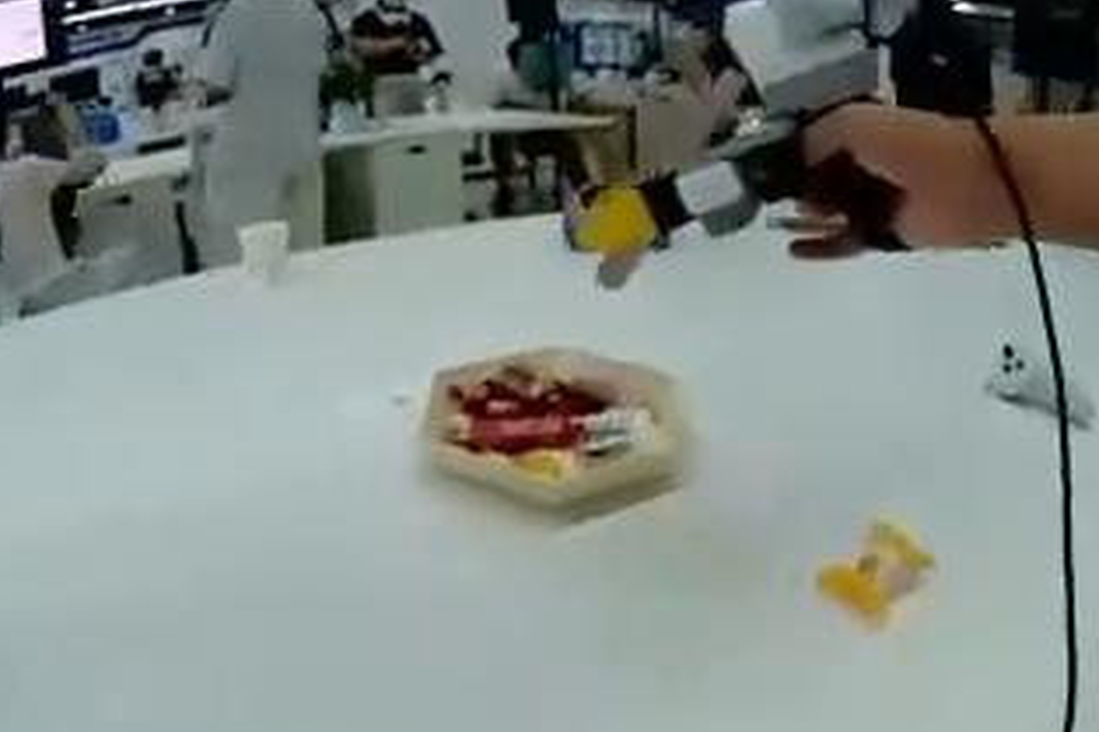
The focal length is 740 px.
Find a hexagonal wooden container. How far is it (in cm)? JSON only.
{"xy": [621, 478], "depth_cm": 48.6}
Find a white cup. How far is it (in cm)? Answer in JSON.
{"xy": [264, 239], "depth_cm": 95.3}
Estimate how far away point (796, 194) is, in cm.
32.1
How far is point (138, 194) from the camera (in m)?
2.442
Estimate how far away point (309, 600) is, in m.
0.421
